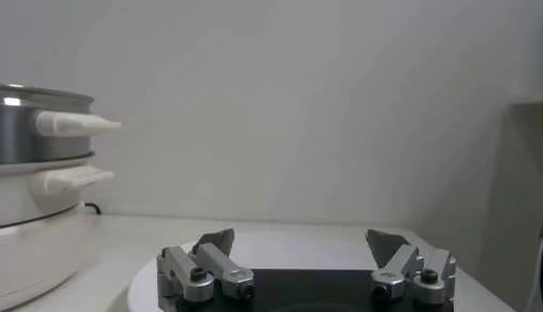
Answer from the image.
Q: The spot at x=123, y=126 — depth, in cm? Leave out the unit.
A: 71.4
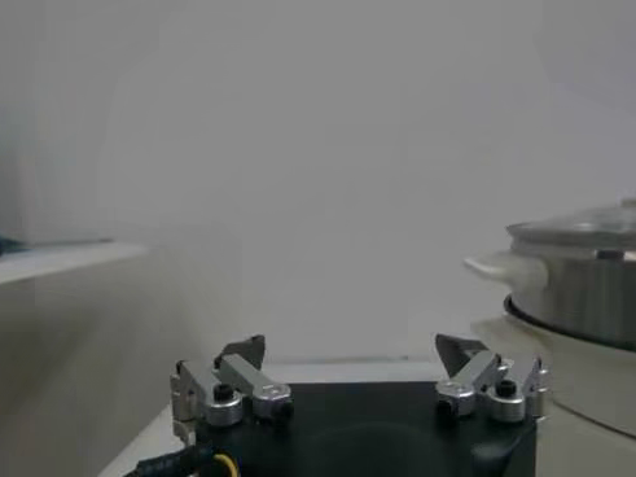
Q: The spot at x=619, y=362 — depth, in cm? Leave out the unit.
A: 25.7
